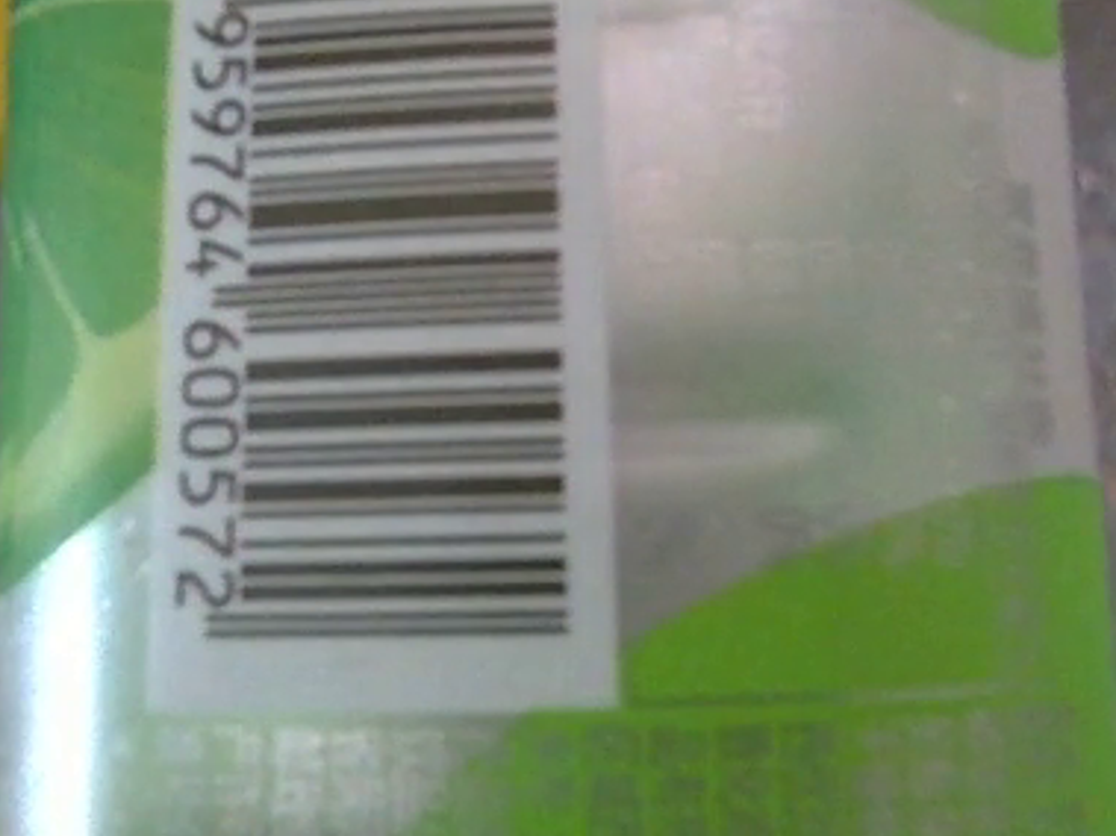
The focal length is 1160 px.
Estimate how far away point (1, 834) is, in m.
0.05
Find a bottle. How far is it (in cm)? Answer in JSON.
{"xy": [549, 619], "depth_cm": 4.8}
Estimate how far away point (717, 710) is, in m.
0.05
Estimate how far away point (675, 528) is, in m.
0.05
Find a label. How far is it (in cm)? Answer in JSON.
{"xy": [384, 460], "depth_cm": 4.9}
